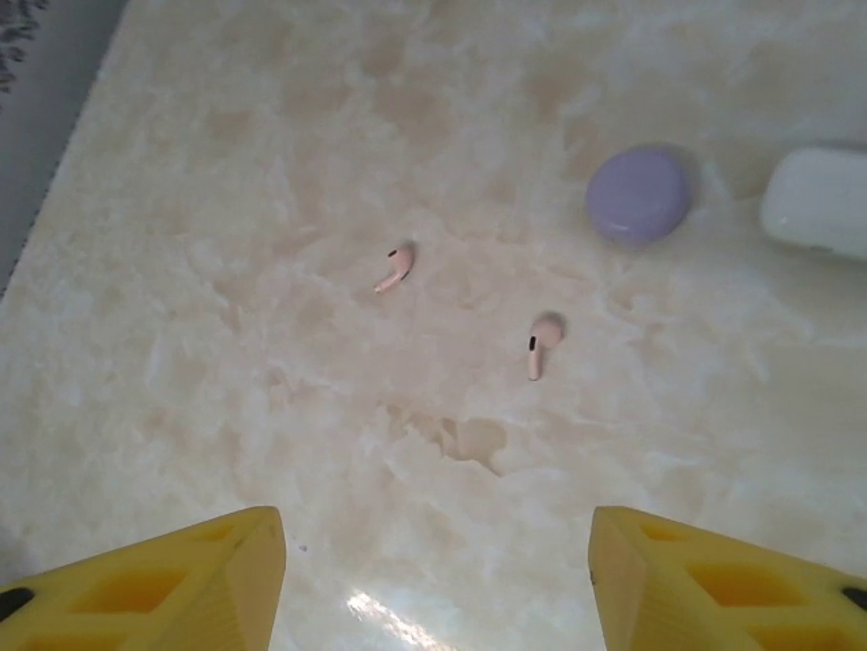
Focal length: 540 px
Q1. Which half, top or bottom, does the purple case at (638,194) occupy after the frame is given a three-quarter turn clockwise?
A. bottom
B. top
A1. B

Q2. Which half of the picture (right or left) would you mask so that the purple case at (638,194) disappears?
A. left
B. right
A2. B

